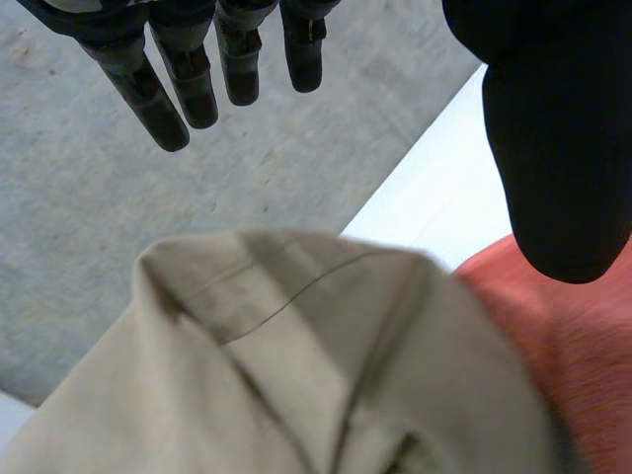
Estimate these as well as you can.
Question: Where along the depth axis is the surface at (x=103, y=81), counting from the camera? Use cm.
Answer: around 41.9 centimeters

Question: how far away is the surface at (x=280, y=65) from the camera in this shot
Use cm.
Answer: around 46.7 centimeters

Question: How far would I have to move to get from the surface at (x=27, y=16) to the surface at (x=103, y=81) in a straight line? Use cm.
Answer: around 8.6 centimeters

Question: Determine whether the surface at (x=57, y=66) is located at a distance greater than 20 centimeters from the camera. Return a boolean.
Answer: true

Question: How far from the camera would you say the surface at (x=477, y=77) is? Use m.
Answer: around 0.532 meters

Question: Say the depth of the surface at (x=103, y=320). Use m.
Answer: around 0.480 meters

